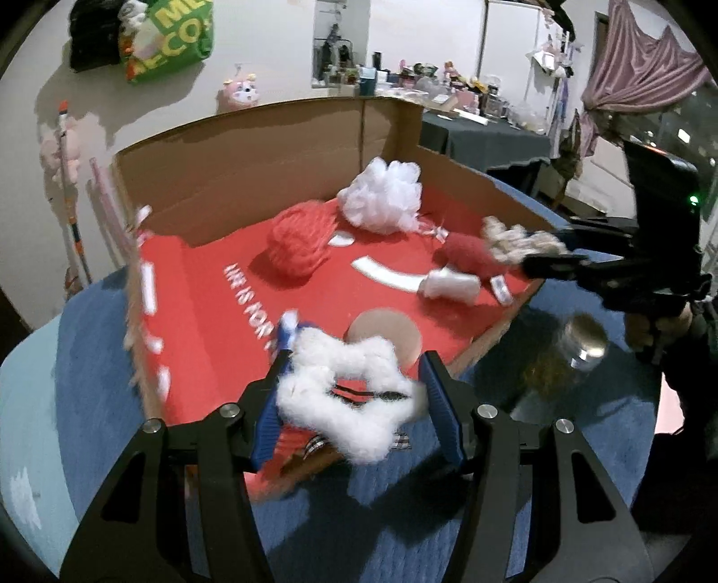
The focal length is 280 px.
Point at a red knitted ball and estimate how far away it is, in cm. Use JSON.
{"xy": [300, 233], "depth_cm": 22.3}
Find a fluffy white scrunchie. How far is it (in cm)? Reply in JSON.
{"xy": [382, 201], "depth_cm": 27.4}
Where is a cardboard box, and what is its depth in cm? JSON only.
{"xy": [290, 152], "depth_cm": 27.6}
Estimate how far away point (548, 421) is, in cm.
15.9
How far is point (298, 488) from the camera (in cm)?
12.9
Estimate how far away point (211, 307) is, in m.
0.211
